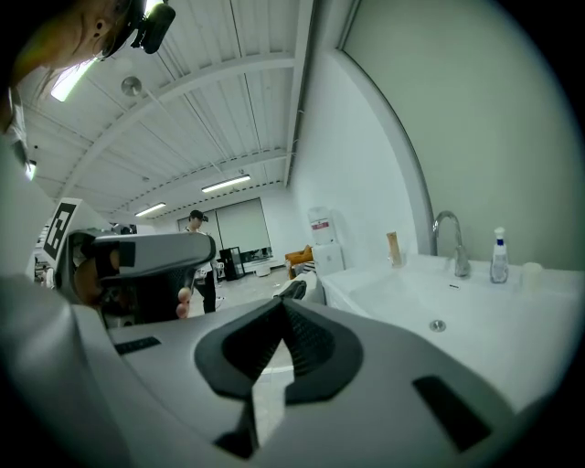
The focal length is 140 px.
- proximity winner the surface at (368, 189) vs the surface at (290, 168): surface at (368, 189)
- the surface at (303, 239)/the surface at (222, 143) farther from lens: surface at (303, 239)
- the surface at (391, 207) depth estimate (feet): 2.3
